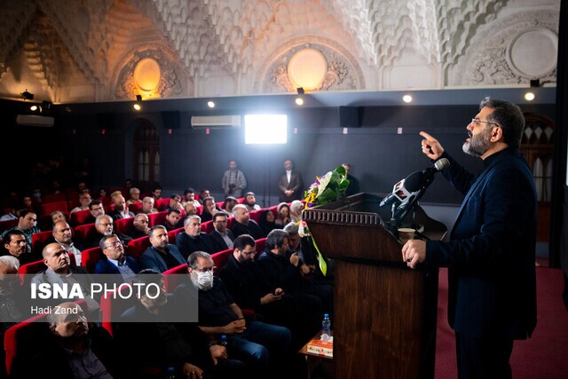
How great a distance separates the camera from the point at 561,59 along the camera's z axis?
6855 millimetres

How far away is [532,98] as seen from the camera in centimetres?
890

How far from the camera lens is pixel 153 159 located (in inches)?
541

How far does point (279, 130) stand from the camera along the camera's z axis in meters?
11.5

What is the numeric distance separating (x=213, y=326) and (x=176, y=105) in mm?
9591

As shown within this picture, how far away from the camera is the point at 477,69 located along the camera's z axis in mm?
9547

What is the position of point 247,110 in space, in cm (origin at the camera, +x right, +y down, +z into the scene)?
(-92, -197, 1178)

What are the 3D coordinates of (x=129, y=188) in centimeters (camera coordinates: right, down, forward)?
(-407, -2, 1244)

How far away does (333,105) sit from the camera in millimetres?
10922

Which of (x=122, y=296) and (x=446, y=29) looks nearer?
(x=122, y=296)

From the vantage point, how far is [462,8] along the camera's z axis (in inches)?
353

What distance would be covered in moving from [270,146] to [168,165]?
3174 millimetres

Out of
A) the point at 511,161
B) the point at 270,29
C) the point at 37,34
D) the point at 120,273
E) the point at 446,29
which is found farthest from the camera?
the point at 37,34

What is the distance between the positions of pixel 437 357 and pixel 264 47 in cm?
909

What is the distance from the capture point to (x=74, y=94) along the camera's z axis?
1442cm

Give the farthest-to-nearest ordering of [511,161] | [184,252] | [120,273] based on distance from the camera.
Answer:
[184,252] > [120,273] > [511,161]

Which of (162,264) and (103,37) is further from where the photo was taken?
(103,37)

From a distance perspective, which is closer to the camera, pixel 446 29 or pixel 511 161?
pixel 511 161

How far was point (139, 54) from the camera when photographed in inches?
528

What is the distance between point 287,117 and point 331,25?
235 centimetres

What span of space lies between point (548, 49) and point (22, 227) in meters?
9.46

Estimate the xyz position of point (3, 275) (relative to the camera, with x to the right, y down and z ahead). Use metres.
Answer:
(-2.28, 0.70, 3.84)

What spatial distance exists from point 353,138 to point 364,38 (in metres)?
2.20
